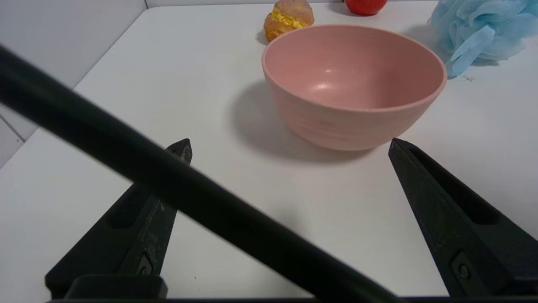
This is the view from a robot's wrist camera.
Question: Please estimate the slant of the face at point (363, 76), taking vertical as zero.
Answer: About 31°

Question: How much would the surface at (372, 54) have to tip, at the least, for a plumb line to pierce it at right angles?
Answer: About 80°

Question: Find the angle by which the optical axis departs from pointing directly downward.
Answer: About 44°

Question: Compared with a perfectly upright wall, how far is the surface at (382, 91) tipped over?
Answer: About 33°

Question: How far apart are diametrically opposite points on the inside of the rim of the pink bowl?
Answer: About 0.138 m

